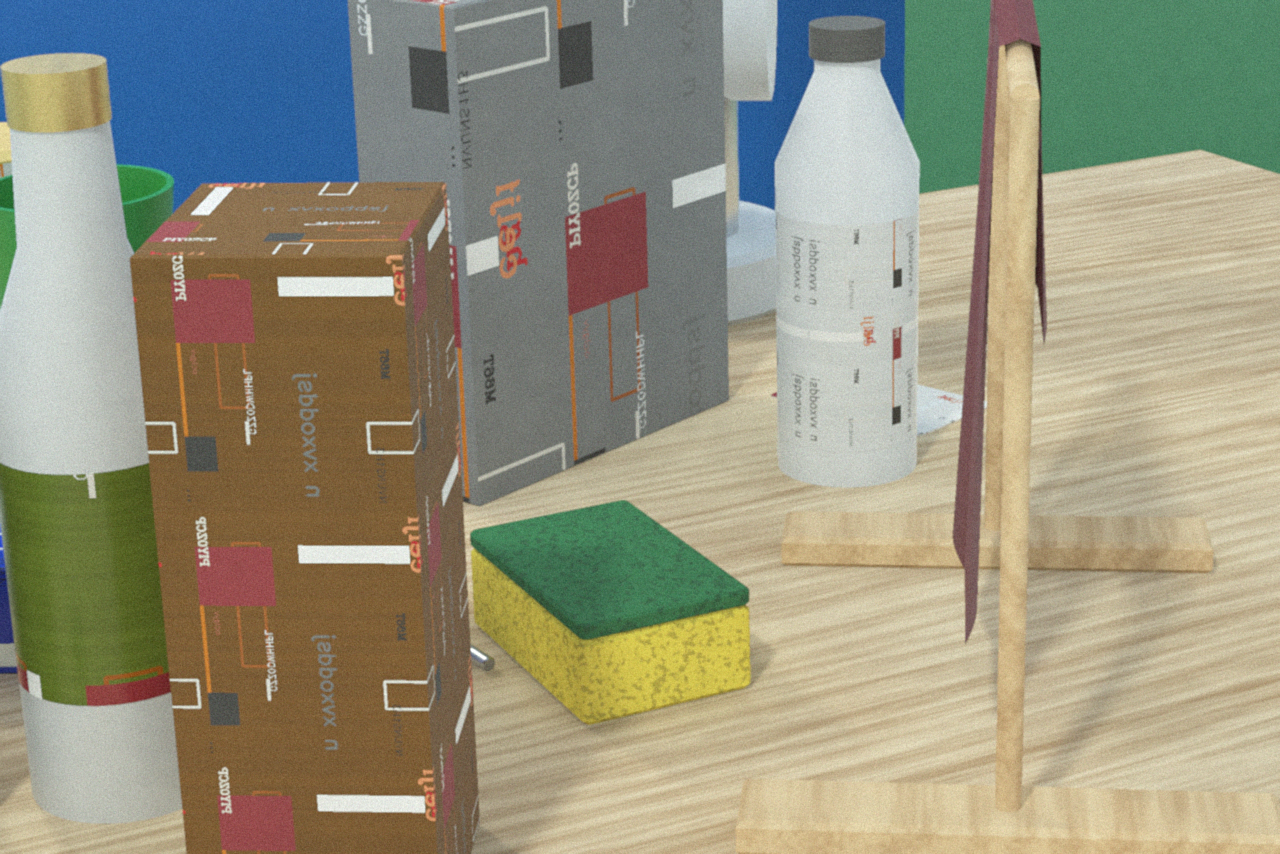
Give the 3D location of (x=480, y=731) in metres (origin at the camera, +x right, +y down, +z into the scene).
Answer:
(-0.053, 0.100, 0.846)

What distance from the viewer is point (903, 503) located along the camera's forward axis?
103.1 centimetres

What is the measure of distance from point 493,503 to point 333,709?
0.356 meters

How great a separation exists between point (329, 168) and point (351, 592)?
107.0 centimetres

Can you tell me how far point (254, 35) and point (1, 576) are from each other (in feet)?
2.759

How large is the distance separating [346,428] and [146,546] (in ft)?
0.432

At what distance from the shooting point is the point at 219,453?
2.195 ft

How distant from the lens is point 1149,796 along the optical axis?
0.766 metres

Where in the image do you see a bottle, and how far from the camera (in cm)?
(79, 464), 75.3 cm

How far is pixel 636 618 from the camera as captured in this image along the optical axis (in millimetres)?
842

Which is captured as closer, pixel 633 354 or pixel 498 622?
pixel 498 622

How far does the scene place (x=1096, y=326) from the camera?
124.8 cm

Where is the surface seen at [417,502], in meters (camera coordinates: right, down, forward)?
(-0.058, 0.020, 0.671)

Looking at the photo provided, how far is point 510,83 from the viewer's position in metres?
1.004

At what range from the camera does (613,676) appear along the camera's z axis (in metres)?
0.845

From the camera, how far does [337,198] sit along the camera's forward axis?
2.306ft

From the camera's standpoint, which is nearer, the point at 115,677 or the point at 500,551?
the point at 115,677

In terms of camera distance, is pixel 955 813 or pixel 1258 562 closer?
pixel 955 813
